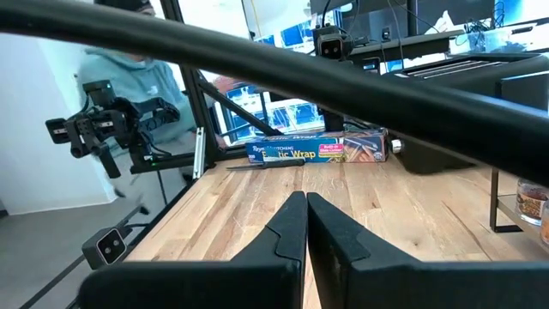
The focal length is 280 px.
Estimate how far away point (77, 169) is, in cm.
247.4
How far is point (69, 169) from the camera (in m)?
2.481
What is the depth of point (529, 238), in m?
0.314
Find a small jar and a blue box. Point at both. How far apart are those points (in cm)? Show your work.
Small jar: pixel (528, 202), depth ~ 27.7 cm
Blue box: pixel (353, 146), depth ~ 60.3 cm
Difference across the image ~ 11.3 cm
Depth difference = 60.3 - 27.7 = 32.6 cm
Straight-line distance = sqrt(difference across the image**2 + depth difference**2) = sqrt(11.3**2 + 32.6**2) = 34.5 cm
